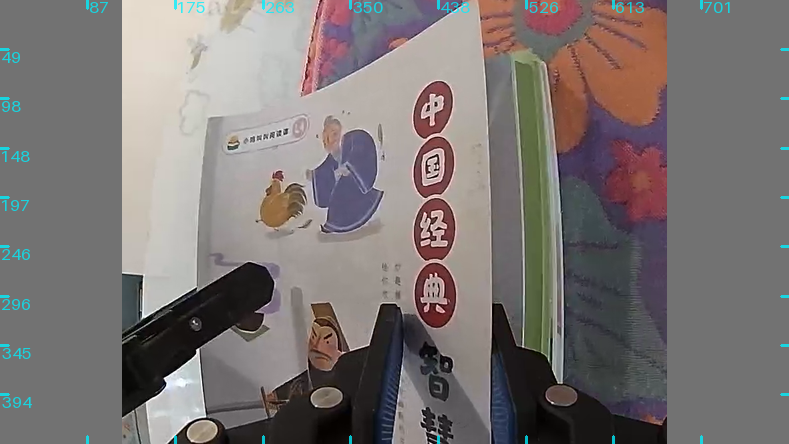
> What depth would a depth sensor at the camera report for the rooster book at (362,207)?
15.4 centimetres
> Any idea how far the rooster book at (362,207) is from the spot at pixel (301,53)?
19.6 centimetres
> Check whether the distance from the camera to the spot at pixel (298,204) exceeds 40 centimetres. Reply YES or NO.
NO
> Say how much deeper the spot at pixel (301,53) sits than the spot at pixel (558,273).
15.8 centimetres
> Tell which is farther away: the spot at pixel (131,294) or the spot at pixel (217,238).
the spot at pixel (131,294)
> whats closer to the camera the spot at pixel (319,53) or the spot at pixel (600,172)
the spot at pixel (600,172)
